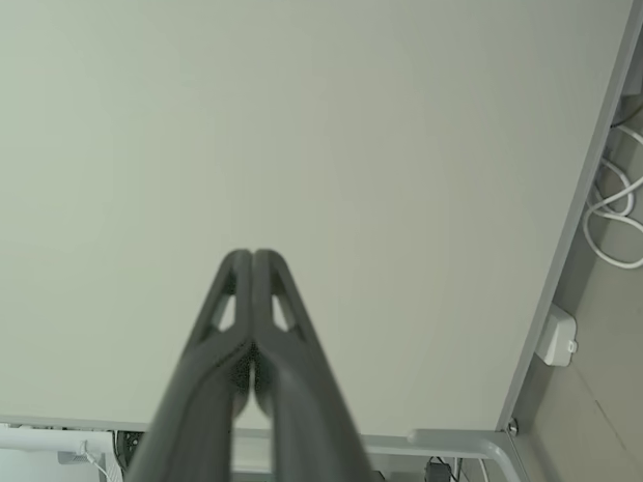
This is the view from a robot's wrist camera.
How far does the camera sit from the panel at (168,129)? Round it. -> Its depth is about 69 cm.
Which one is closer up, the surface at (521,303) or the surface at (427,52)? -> The surface at (427,52) sits closer.
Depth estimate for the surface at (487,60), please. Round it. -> Approximately 69 cm.
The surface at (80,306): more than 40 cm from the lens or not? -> yes
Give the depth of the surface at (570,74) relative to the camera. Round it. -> Roughly 71 cm.
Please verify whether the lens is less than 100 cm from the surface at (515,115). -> yes
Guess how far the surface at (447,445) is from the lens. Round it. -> About 103 cm from the camera.
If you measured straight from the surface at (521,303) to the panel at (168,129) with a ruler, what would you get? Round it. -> They're about 64 cm apart.
